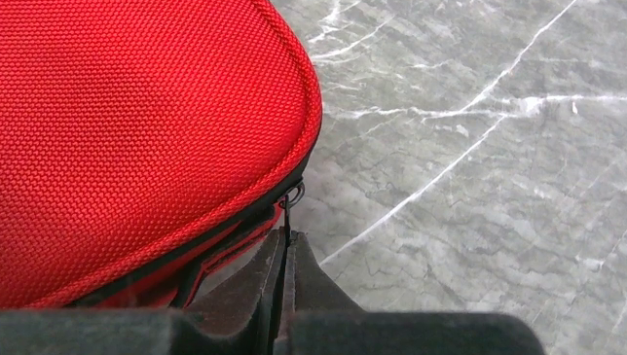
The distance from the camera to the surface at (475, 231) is 23.9 cm.
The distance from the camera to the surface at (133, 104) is 13.8 cm.
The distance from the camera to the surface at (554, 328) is 22.6 cm.
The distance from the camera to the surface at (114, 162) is 13.1 cm.
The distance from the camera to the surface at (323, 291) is 8.9 cm.
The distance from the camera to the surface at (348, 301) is 8.5 cm.
